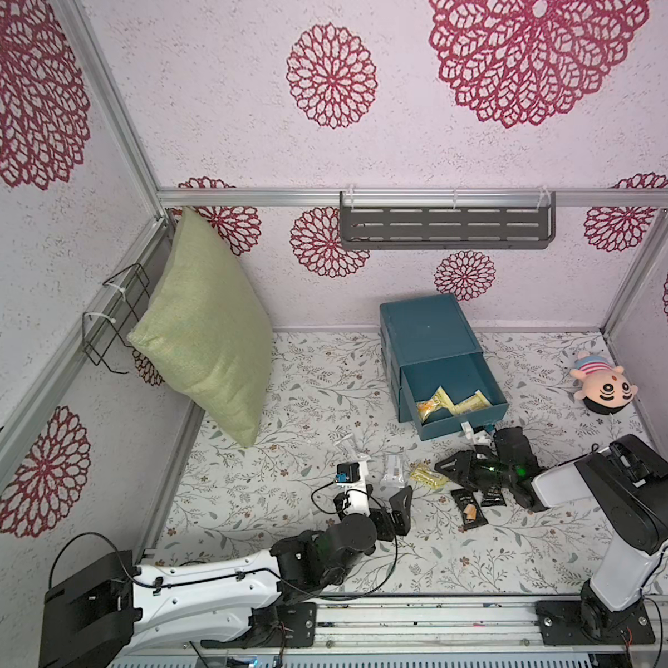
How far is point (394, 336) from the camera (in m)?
0.921
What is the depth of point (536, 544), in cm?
85.3
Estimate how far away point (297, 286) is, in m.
1.163
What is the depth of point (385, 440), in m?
1.010
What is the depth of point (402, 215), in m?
0.945
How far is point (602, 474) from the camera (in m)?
0.528
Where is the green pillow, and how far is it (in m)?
(220, 354), 0.865 m
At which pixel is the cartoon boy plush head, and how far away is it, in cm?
(603, 392), 100.1 cm
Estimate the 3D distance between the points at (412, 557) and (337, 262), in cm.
74.7
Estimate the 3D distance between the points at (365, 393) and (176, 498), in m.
0.500
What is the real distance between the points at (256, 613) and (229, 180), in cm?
87.1
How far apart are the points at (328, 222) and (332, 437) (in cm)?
52.9
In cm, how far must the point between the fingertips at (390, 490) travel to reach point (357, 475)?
12.5
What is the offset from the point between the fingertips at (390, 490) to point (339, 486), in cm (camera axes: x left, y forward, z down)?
8.5, -10.2, -3.7
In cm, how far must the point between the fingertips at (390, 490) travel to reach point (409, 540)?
14.0
